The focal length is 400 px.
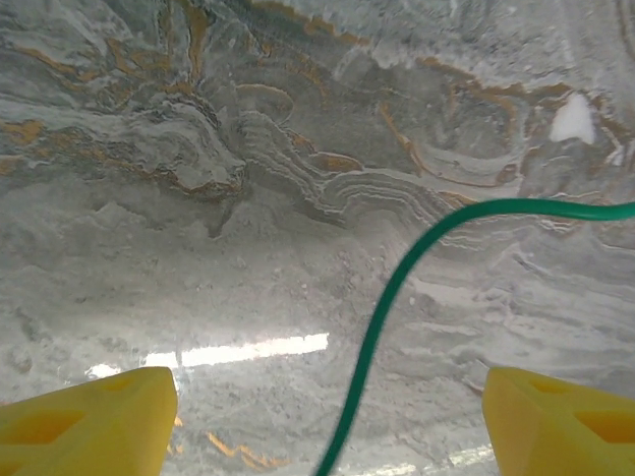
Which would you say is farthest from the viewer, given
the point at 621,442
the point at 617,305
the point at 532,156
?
the point at 617,305

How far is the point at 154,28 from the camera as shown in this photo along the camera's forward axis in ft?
0.33

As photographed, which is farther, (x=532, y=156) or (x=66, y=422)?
(x=532, y=156)

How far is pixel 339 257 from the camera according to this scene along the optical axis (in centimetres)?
13.0

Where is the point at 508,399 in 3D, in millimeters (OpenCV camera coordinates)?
(40, 34, 82)

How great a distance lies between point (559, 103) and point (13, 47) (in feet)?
0.54

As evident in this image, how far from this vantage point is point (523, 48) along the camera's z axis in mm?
132

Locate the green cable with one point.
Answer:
(385,310)

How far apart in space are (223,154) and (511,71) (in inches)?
3.91

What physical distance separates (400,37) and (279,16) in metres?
0.04

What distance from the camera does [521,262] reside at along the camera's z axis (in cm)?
15.3

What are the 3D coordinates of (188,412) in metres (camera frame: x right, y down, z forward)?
(-0.041, 0.056, 0.128)

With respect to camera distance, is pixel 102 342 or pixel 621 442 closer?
pixel 621 442

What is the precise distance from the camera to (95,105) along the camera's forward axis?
0.331 ft

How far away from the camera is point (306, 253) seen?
127mm

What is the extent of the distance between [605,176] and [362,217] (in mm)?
105

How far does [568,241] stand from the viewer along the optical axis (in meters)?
0.16

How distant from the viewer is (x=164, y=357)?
4.78 inches
